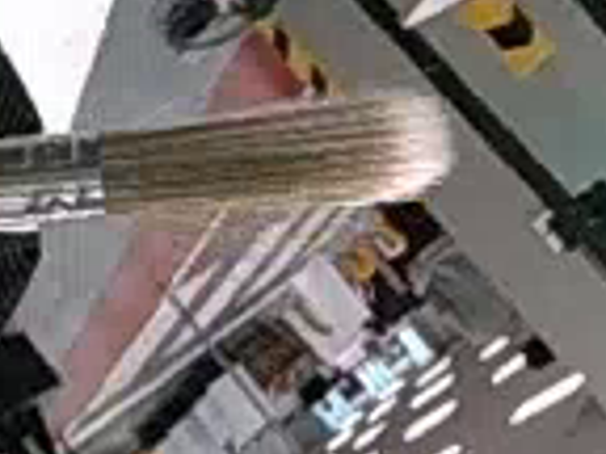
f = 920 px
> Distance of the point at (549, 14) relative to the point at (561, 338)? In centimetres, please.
Around 98.6 cm.
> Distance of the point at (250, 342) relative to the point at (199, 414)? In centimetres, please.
Around 110.2 cm.
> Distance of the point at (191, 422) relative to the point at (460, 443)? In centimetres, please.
Around 298.4 cm.
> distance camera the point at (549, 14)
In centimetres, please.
Around 264.8 cm.
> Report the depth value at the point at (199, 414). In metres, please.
Around 10.167 m.
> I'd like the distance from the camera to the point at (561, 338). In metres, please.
Around 2.810 m.
